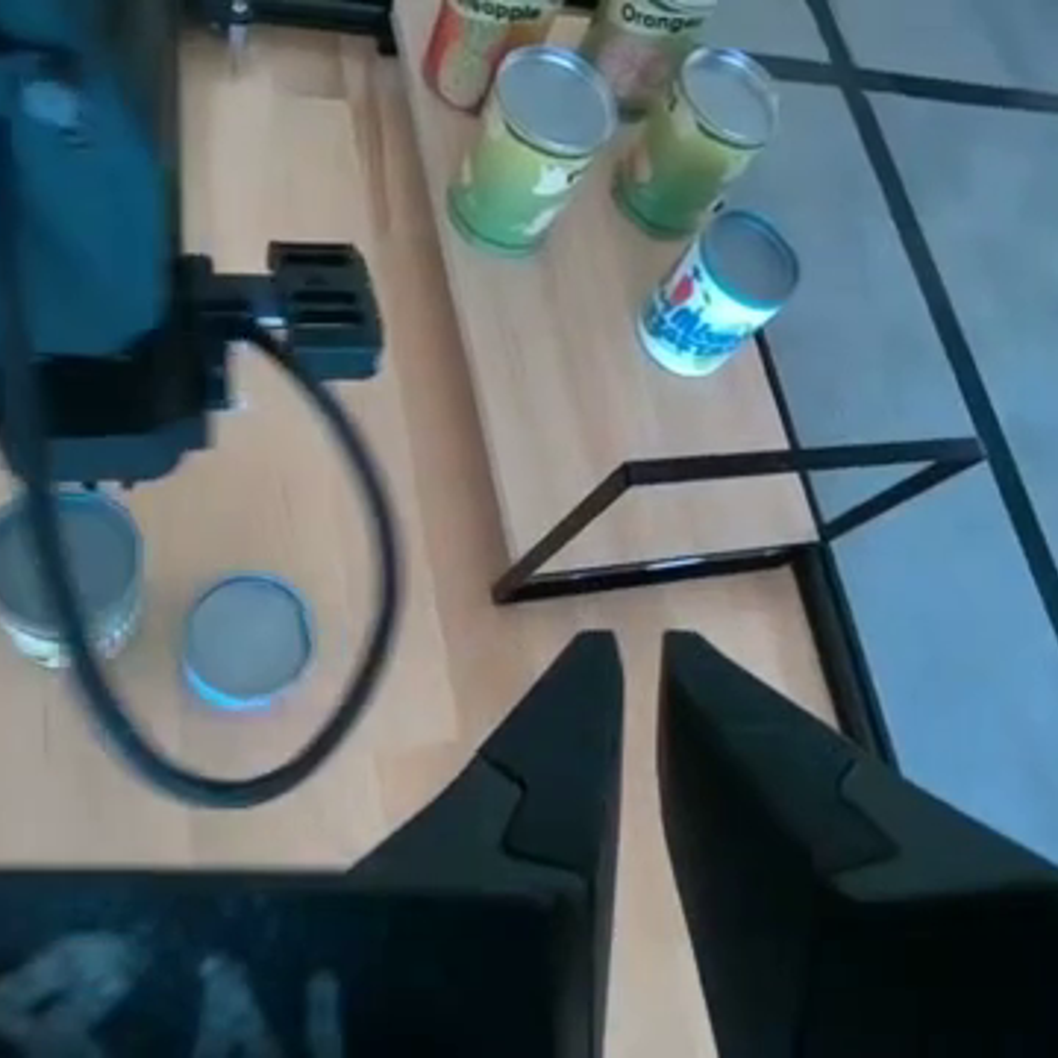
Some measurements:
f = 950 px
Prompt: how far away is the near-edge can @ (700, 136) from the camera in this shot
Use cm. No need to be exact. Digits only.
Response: 55

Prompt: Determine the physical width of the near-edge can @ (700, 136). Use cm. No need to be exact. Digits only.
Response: 7

